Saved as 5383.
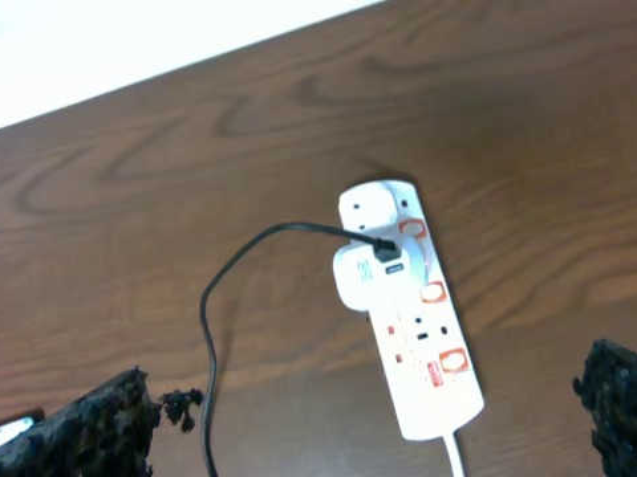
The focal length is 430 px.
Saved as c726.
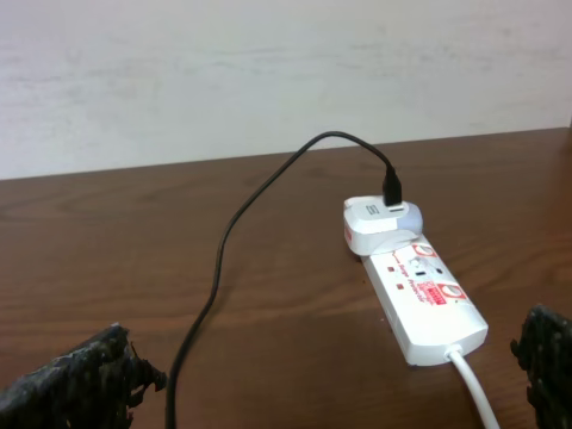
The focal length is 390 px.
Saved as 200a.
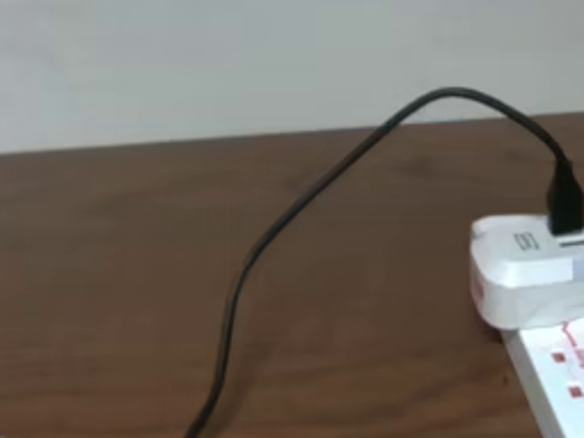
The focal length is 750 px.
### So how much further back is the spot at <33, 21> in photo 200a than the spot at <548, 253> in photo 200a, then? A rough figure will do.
Approximately 26 centimeters.

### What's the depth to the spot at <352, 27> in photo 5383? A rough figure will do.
The depth is 45 centimeters.

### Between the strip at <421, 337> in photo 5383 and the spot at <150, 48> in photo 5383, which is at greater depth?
The spot at <150, 48> in photo 5383 is further away.

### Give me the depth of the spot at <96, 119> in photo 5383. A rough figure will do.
The spot at <96, 119> in photo 5383 sits about 50 centimeters away.

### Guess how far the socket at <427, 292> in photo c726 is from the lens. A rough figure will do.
The depth is 30 centimeters.

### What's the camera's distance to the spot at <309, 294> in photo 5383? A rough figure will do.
The camera is 39 centimeters from the spot at <309, 294> in photo 5383.

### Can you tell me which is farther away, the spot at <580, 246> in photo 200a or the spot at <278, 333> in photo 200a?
The spot at <278, 333> in photo 200a is the more distant one.

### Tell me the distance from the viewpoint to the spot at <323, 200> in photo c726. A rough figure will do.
Depth: 49 centimeters.

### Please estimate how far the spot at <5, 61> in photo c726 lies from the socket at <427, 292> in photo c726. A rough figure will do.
Around 59 centimeters.

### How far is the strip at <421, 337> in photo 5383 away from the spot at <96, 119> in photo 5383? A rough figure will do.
It comes to 43 centimeters.

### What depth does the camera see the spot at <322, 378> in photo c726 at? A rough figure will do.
28 centimeters from the camera.

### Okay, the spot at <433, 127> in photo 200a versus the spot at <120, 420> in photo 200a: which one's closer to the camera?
The closer one is the spot at <120, 420> in photo 200a.

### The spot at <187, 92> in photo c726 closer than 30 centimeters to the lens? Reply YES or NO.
NO

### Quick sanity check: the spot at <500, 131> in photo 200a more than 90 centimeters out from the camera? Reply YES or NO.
NO

